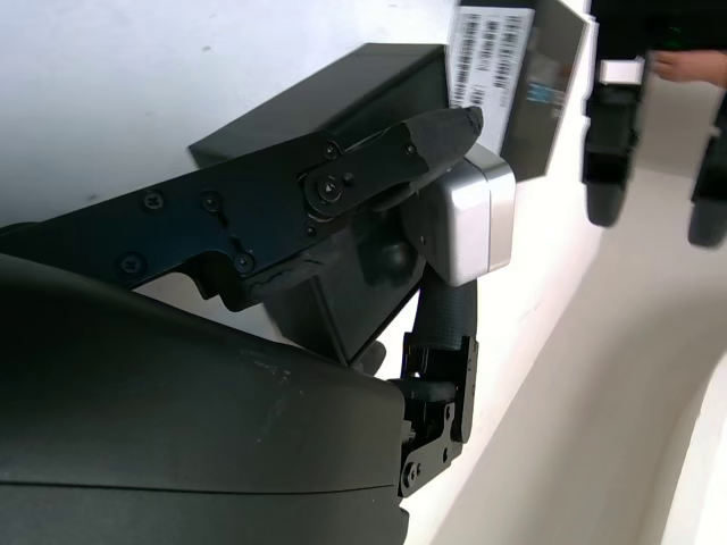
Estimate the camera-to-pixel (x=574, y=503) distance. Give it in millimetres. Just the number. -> 977
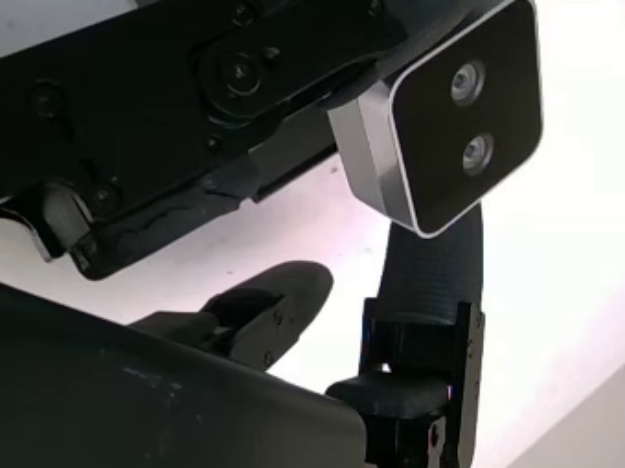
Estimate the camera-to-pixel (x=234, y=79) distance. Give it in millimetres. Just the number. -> 88
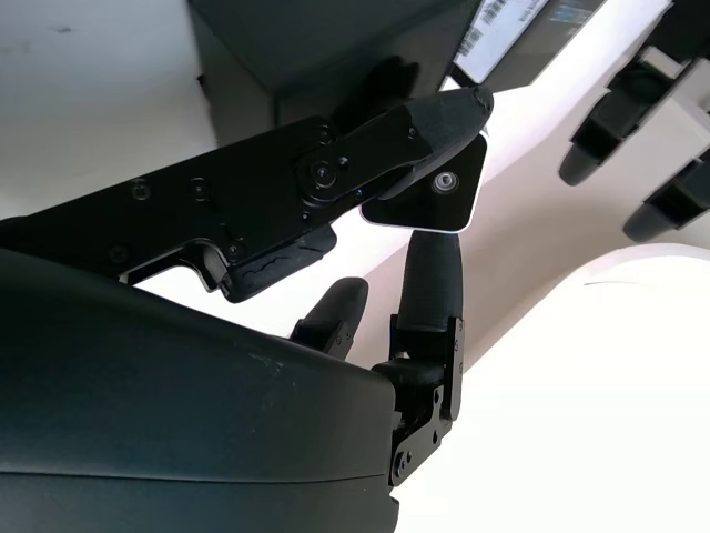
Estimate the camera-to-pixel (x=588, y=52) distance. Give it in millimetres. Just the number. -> 569
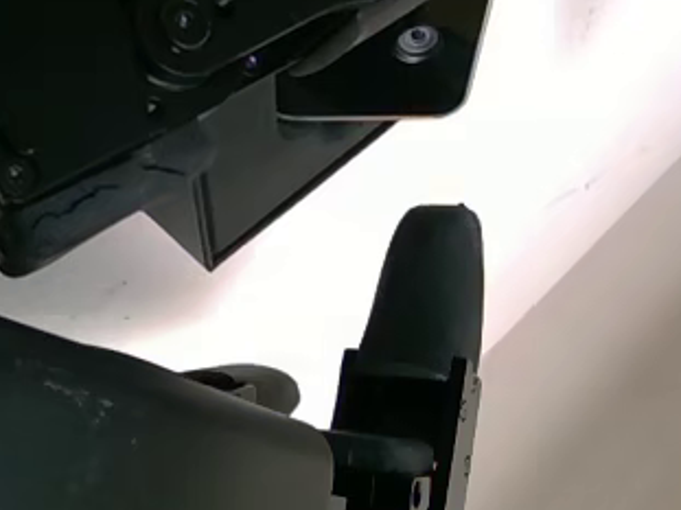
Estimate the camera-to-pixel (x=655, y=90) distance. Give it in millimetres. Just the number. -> 635
